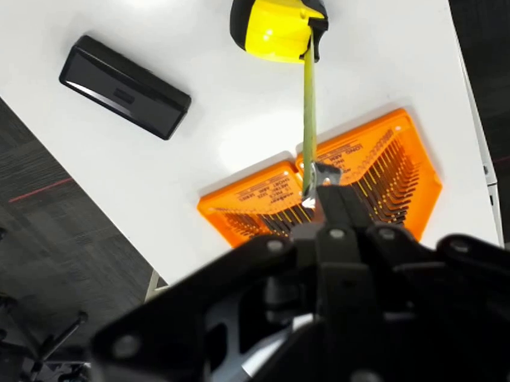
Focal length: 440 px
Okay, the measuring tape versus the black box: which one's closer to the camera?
The measuring tape

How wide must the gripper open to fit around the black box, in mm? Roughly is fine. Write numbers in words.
Fifty-three millimetres

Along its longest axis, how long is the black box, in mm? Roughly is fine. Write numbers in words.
One hundred twenty millimetres

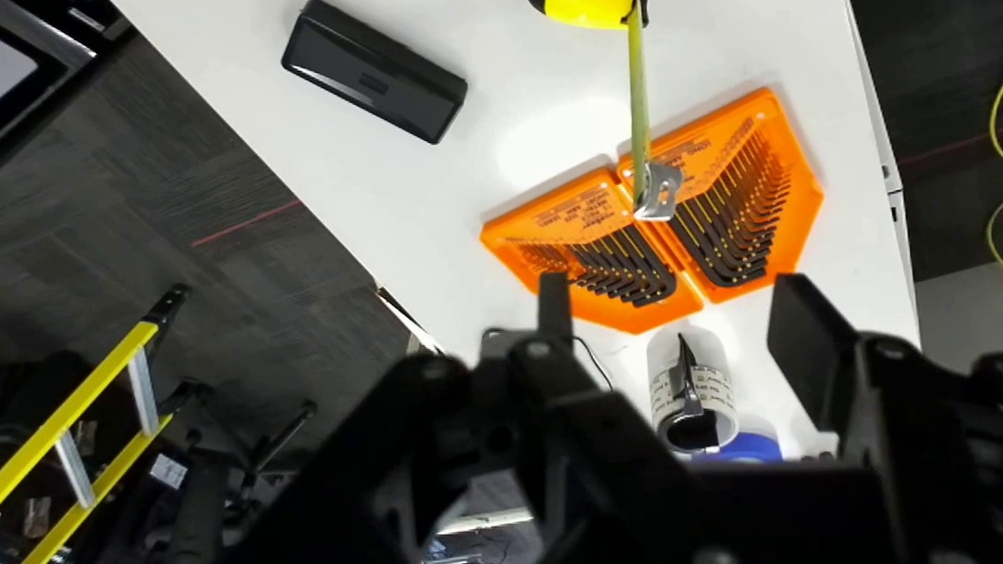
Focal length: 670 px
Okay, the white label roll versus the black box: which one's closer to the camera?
The black box

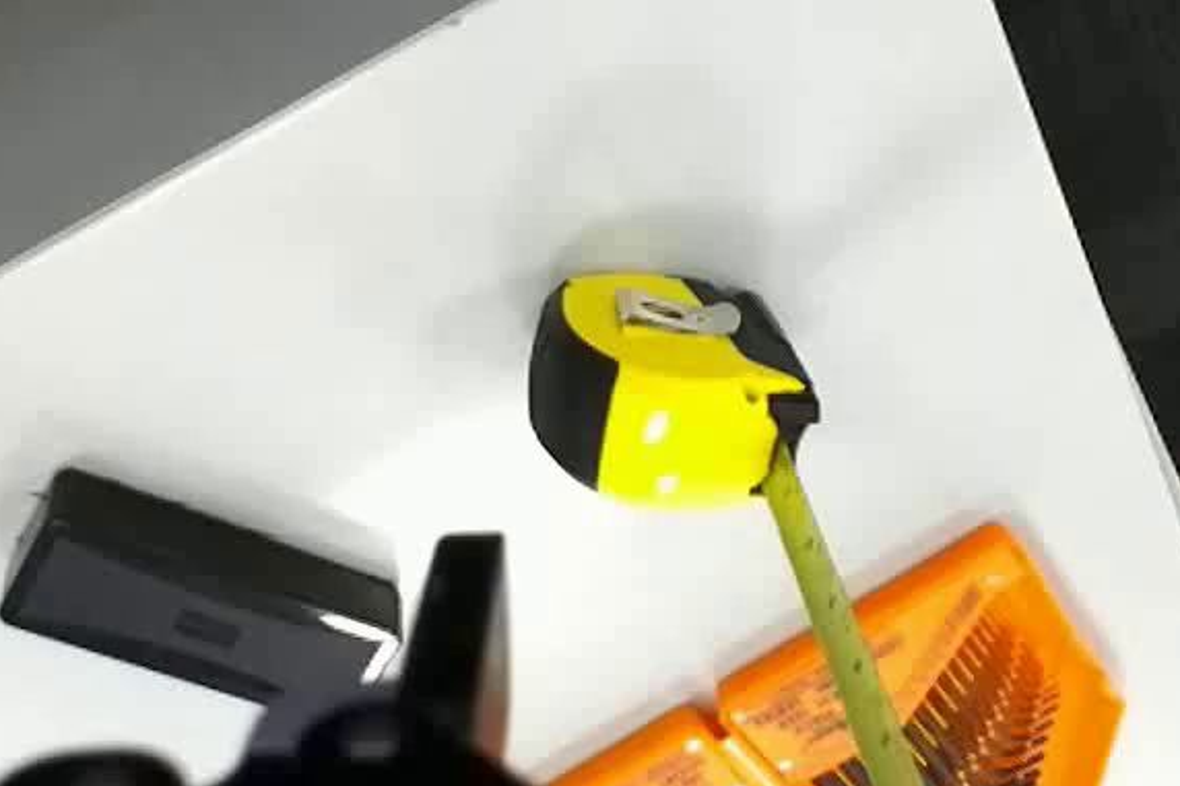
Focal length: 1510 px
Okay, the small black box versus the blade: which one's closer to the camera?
The blade

